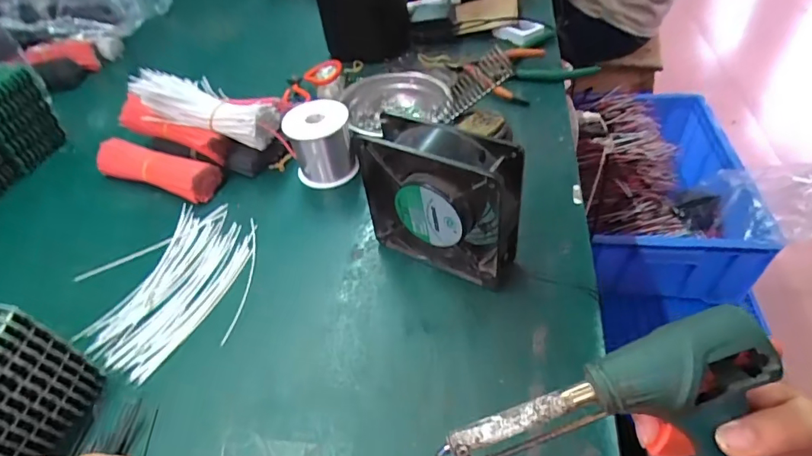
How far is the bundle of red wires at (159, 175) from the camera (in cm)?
52.0
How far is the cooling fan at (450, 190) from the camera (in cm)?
37.4
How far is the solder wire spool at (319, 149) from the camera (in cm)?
49.4
